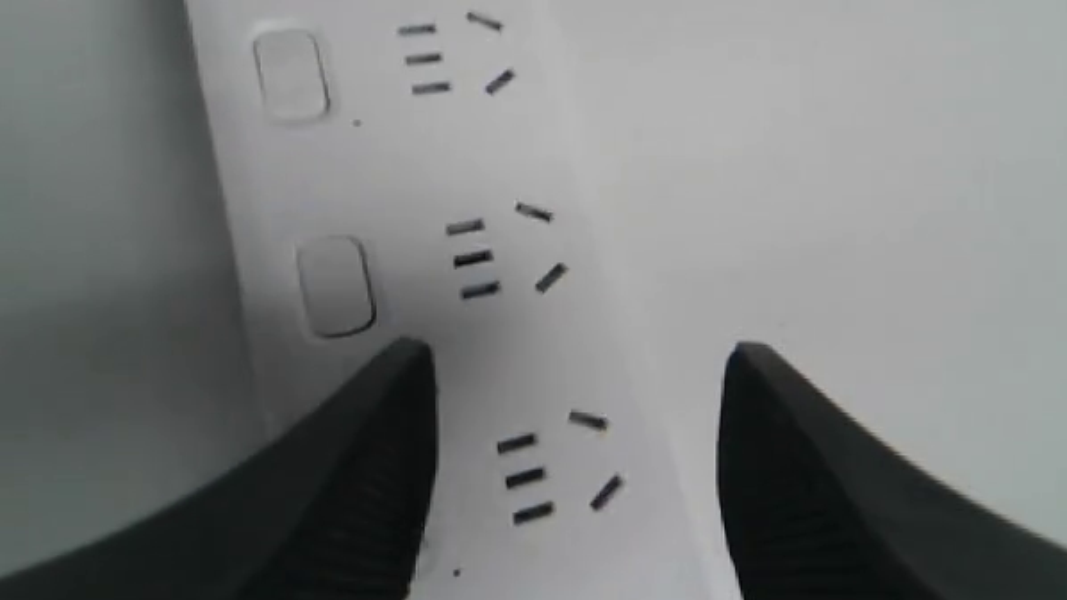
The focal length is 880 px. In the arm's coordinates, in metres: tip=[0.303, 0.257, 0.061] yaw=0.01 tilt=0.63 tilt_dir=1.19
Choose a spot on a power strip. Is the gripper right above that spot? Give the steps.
Power strip: pixel (386, 108)
Where the gripper would land: (507, 435)
Offset right in the picture ~ -0.025 m
Offset up in the picture ~ 0.062 m
Picture right, in the arm's axes = (cos(yaw), sin(yaw)) = (cos(0.01), sin(0.01)) = (1.000, 0.010)
Picture up, in the arm's axes = (-sin(yaw), cos(yaw)) = (-0.010, 1.000)
Move = offset right * picture right + offset up * picture up = -0.025 * (1.000, 0.010) + 0.062 * (-0.010, 1.000) = (-0.026, 0.062) m
Goal = tip + move = (0.303, 0.257) + (-0.026, 0.062) = (0.277, 0.319) m
Distance to move = sqrt((-0.026)**2 + 0.062**2) = 0.067 m
Lined up (within 0.02 m)? 0.067 >= 0.02, so no
